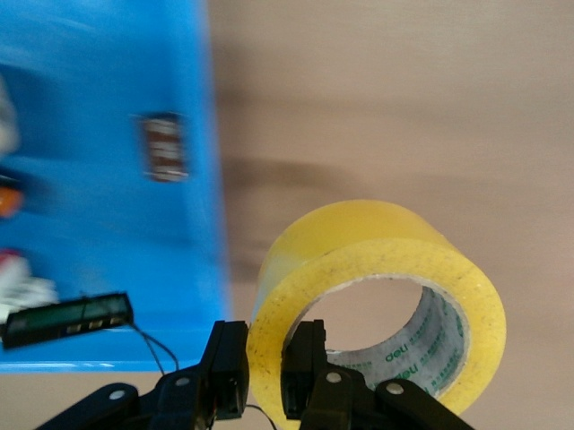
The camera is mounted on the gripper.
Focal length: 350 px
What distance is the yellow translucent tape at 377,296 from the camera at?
I'd estimate 12.7 in.
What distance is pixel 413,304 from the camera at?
I'd estimate 12.9 in.
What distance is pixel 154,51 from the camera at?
I'd estimate 8.7 in.
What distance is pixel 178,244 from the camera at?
I'd estimate 11.5 in.
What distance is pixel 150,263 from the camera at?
I'd estimate 11.8 in.
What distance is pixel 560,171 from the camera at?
I'd estimate 10.5 in.
